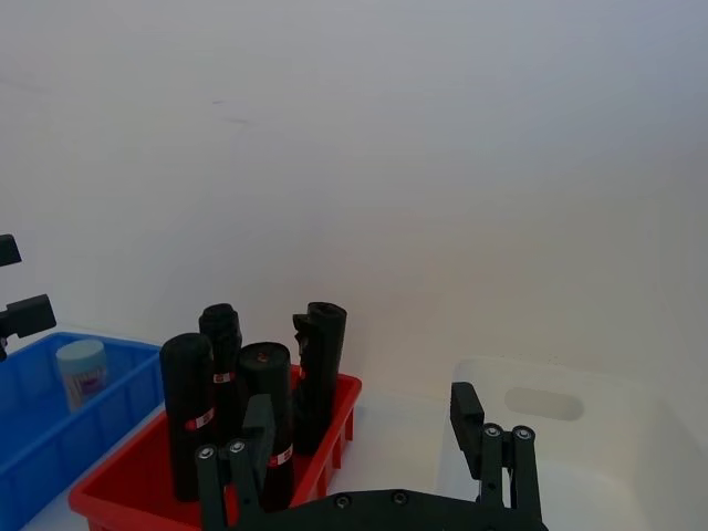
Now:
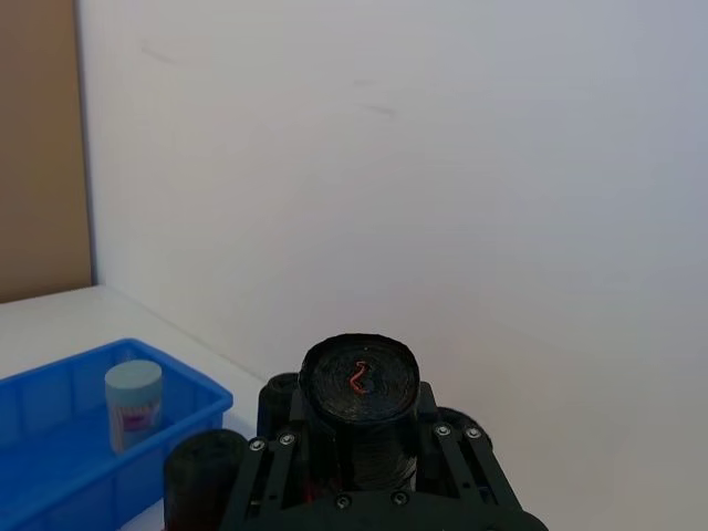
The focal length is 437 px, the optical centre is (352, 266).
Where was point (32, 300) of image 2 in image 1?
out of view
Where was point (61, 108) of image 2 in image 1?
out of view
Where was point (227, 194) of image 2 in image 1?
[117, 200]
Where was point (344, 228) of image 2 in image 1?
[225, 210]
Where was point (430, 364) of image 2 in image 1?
[305, 293]
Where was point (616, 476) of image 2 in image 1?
[424, 327]
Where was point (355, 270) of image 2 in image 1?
[239, 239]
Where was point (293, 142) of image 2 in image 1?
[171, 151]
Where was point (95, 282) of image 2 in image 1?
out of view
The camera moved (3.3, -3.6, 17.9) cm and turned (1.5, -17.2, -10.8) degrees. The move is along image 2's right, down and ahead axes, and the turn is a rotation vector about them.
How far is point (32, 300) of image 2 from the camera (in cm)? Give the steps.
In image 1: out of view, so can't triangulate
Depth: about 69.8 cm
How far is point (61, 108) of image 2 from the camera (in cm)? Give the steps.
In image 1: out of view, so can't triangulate
Depth: about 68.1 cm
